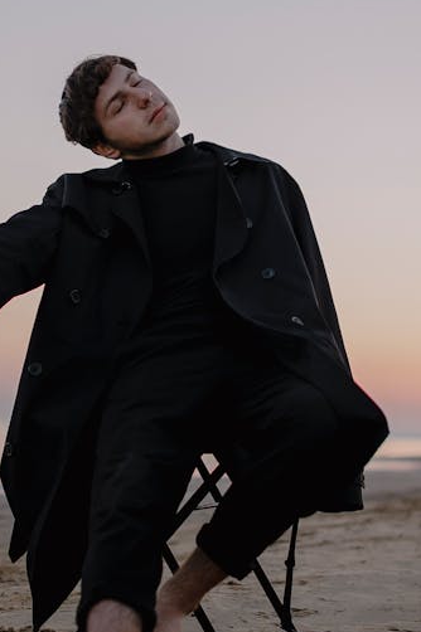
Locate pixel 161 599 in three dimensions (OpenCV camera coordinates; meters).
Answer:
(-0.16, 0.89, 3.18)

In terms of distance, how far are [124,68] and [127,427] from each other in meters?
1.43

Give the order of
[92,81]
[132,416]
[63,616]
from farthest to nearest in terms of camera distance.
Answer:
1. [63,616]
2. [92,81]
3. [132,416]

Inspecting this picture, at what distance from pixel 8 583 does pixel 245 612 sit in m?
1.82

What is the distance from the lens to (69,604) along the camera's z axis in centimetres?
497

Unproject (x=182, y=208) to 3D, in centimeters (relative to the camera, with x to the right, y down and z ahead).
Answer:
(-10, -38, 348)

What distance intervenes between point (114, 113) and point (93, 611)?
1.78 meters

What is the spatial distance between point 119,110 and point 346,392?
1.33 meters

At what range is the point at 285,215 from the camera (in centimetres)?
353

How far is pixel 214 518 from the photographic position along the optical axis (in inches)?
126

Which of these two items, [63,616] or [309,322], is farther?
[63,616]

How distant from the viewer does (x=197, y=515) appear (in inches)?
449

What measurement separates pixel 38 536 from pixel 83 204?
1.11m

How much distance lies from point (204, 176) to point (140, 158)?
26 centimetres

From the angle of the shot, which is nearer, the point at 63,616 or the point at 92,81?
the point at 92,81

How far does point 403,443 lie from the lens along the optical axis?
4946cm

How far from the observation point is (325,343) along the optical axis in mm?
3223

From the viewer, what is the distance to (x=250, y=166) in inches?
142

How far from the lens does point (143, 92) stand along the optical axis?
3.58 meters

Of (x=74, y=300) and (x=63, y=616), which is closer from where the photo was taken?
(x=74, y=300)

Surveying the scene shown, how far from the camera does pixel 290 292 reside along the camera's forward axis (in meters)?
3.30

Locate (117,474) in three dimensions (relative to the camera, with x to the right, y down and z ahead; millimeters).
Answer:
(-267, 449, 2847)

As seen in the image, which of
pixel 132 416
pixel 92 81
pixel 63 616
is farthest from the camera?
pixel 63 616
